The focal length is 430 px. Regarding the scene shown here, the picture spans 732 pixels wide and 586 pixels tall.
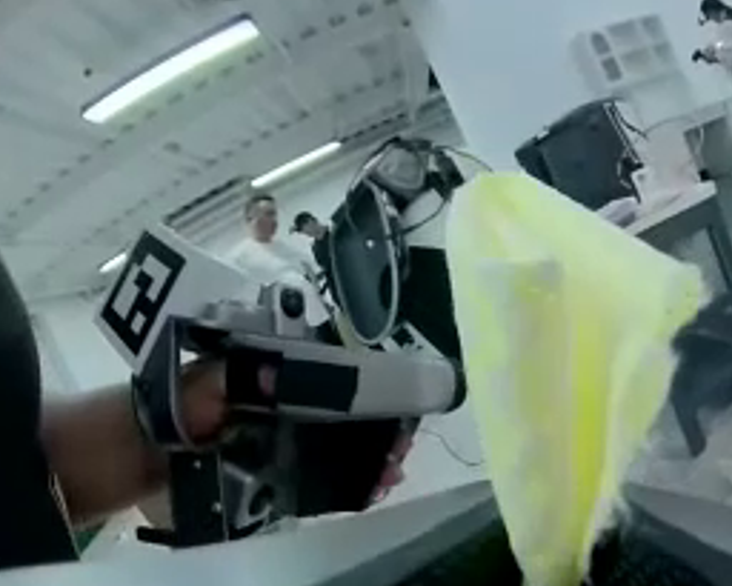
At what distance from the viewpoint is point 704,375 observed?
107.4 cm

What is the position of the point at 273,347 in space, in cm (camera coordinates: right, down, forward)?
(-4.0, 2.3, 19.9)

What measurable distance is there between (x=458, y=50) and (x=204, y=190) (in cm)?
312.3

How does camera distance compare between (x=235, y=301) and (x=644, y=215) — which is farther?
(x=644, y=215)

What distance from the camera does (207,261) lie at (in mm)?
235

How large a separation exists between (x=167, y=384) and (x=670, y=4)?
5163mm

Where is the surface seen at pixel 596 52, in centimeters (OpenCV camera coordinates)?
(187.0, -218.3, 312.9)

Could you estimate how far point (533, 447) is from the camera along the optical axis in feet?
0.256

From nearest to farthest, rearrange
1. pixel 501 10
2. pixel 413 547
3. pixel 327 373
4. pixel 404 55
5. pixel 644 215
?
1. pixel 413 547
2. pixel 327 373
3. pixel 644 215
4. pixel 501 10
5. pixel 404 55

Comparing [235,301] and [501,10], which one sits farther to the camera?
[501,10]

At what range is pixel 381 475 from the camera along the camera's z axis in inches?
9.08

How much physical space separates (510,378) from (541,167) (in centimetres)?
316.4

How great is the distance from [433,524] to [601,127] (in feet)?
9.661

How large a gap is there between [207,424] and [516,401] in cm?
17.5

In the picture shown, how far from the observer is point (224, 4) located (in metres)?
2.595

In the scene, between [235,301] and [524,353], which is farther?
[235,301]

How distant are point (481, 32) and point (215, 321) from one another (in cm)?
363.8

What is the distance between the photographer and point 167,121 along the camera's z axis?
3654mm

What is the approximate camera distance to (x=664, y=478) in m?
1.050

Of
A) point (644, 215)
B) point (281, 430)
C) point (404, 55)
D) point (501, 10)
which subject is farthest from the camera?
point (404, 55)

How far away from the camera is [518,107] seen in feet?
10.329

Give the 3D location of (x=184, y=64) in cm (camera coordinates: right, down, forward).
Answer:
(-117.5, -131.3, 258.1)

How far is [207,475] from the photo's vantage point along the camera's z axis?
0.713 ft
